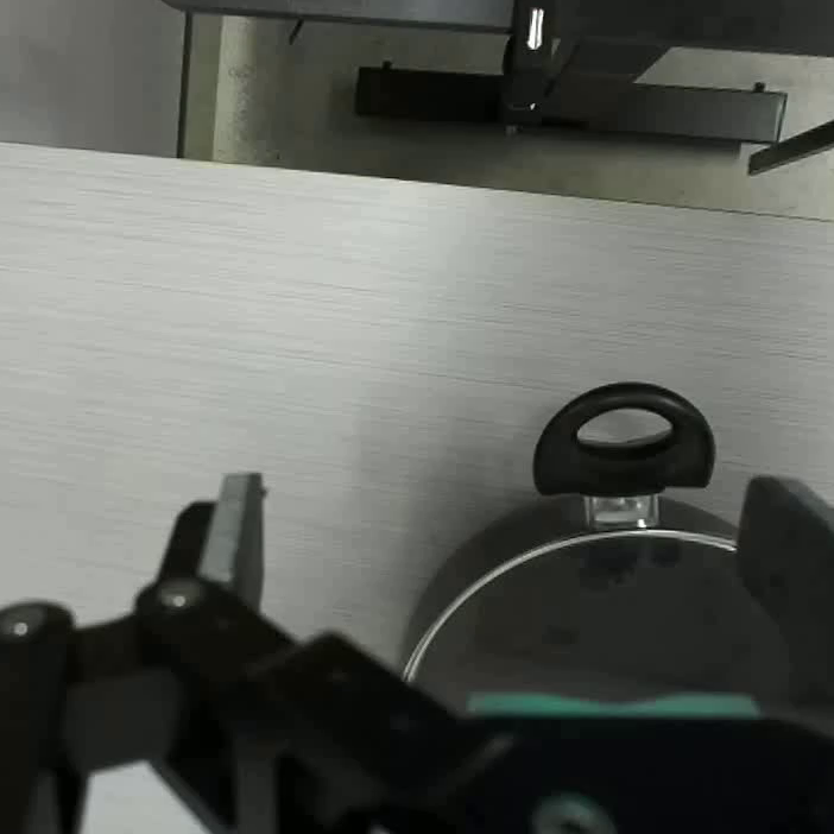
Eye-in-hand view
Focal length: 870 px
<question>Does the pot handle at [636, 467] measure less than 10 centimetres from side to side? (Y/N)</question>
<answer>Y</answer>
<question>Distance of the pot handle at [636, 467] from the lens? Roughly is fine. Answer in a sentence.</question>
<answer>By my estimate, the pot handle at [636, 467] is 43 centimetres from the camera.</answer>
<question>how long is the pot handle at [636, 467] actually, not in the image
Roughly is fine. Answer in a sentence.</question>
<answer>Physically, the pot handle at [636, 467] is about 8 centimetres in length.</answer>
